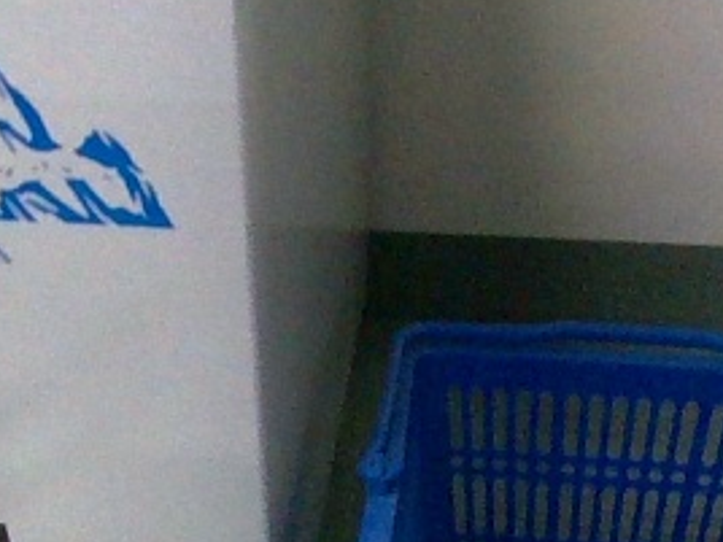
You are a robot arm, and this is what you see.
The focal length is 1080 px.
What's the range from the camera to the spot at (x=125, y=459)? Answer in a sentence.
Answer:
Along the camera's viewing axis, the spot at (x=125, y=459) is 22.0 inches out.
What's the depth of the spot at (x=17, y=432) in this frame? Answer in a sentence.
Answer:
In camera coordinates, the spot at (x=17, y=432) has a depth of 21.6 inches.
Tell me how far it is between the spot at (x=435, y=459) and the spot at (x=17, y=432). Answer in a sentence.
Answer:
distance from the spot at (x=435, y=459) to the spot at (x=17, y=432) is roughly 11.1 inches
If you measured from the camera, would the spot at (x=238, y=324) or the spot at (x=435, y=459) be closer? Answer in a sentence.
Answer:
Comparing the spot at (x=238, y=324) with the spot at (x=435, y=459), the nearer to the camera is the spot at (x=238, y=324).
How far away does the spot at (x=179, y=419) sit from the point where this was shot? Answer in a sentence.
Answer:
In this image, the depth of the spot at (x=179, y=419) is roughly 21.5 inches.
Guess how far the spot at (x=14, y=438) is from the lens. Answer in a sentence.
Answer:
The spot at (x=14, y=438) has a depth from the camera of 21.7 inches.
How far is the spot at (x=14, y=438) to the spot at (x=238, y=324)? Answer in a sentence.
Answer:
Measured point to point, the spot at (x=14, y=438) and the spot at (x=238, y=324) are 5.4 inches apart.
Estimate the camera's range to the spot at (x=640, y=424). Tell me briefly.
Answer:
The spot at (x=640, y=424) is at a depth of 29.4 inches.
